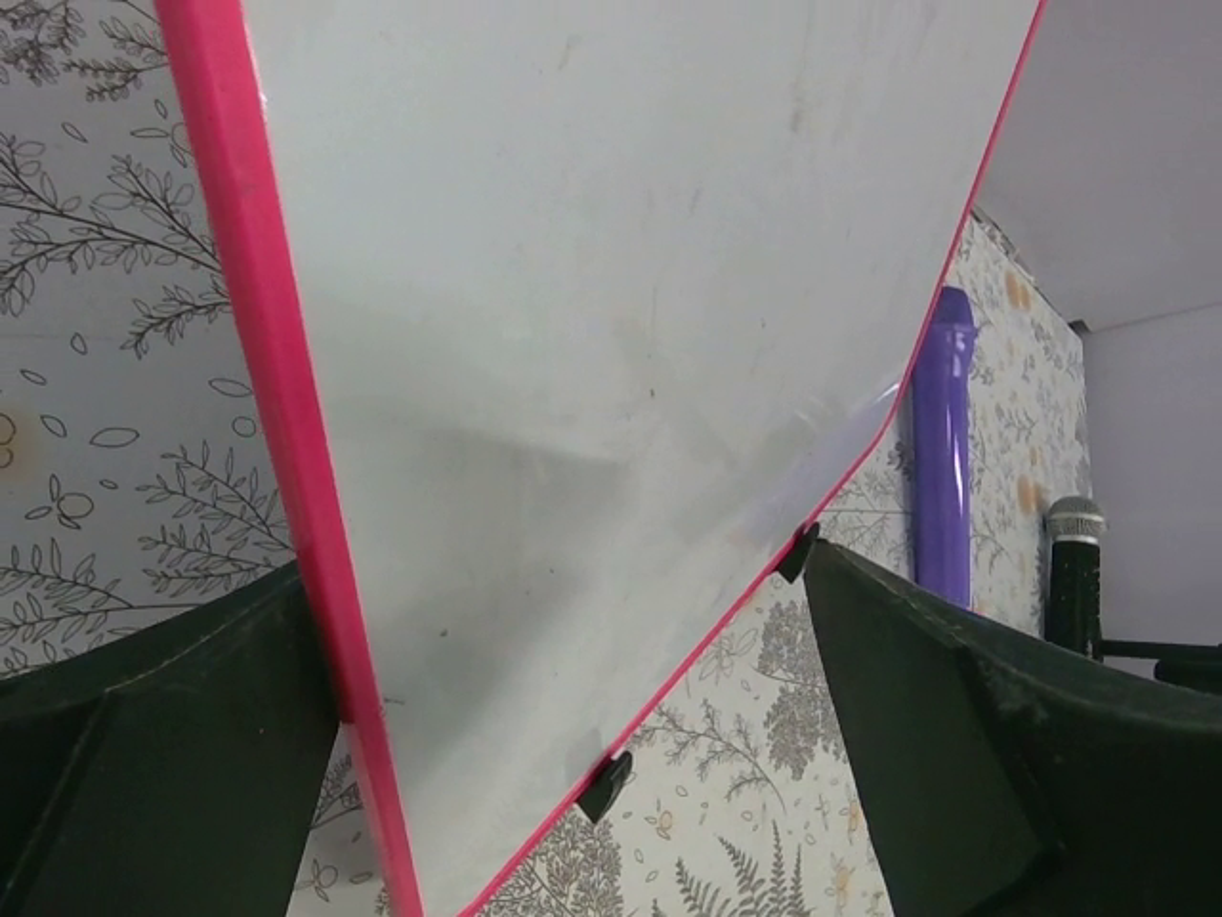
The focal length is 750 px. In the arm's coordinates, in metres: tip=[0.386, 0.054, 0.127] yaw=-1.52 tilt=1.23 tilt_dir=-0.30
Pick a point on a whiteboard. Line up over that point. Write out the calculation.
Whiteboard: at (617, 249)
Where the gripper would land: (558, 558)
Offset right in the picture: about -0.019 m (measured in the arm's xy plane; from this camera angle, the point appears right of the landing spot)
Offset up in the picture: about 0.049 m
Picture right, in the arm's axes = (cos(yaw), sin(yaw)) = (cos(-1.52), sin(-1.52)) = (0.051, -0.999)
Picture up, in the arm's axes = (-sin(yaw), cos(yaw)) = (0.999, 0.051)
Move = offset right * picture right + offset up * picture up = -0.019 * (0.051, -0.999) + 0.049 * (0.999, 0.051) = (0.048, 0.021) m
Target = tip + move = (0.386, 0.054) + (0.048, 0.021) = (0.434, 0.075) m
Distance to move = sqrt(0.048^2 + 0.021^2) = 0.052 m
Lined up before the move (within 0.02 m)? 0.052 >= 0.02, so no
